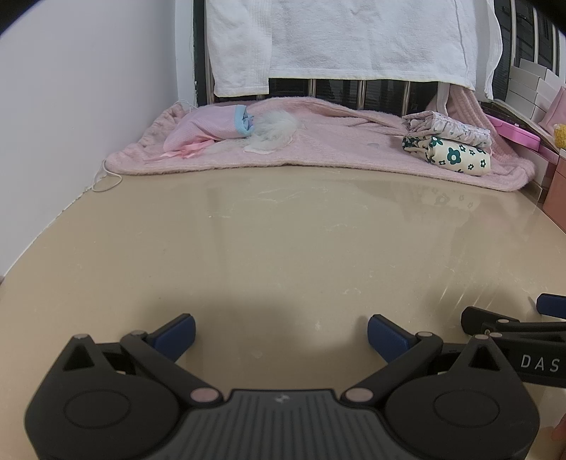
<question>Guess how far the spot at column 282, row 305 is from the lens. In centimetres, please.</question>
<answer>17.1cm.</answer>
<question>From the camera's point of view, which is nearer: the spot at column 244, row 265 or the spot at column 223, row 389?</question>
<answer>The spot at column 223, row 389.</answer>
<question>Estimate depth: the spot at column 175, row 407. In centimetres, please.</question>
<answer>5.2cm.</answer>
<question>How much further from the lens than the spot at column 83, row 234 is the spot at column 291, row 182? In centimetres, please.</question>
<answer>8.3cm.</answer>
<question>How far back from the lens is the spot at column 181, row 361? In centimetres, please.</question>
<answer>13.5cm.</answer>
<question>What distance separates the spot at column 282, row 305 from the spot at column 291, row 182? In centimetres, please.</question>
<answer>19.6cm.</answer>
